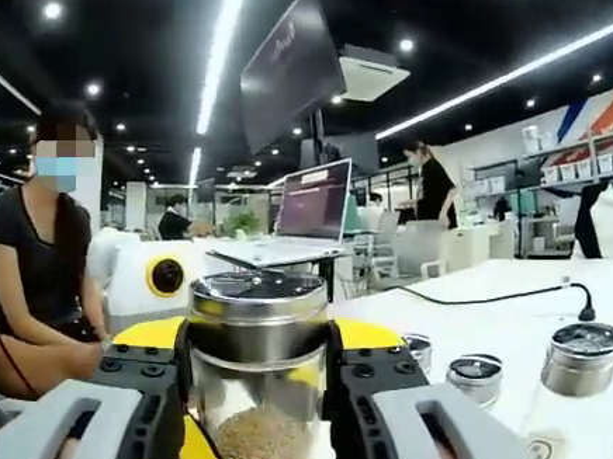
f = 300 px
true distance the spot at [509, 149] to the spot at [478, 142] = 2.2 ft.
true distance the spot at [257, 181] to the spot at [130, 176] = 9.0 ft.
true distance the spot at [435, 44] to the spot at [94, 411] = 12.7 ft.
further back: the spot at [435, 44] or the spot at [257, 181] = The spot at [257, 181].
lens-to-spot at [207, 187] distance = 14.3 ft.
camera-to-spot at [130, 176] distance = 17.5 ft.
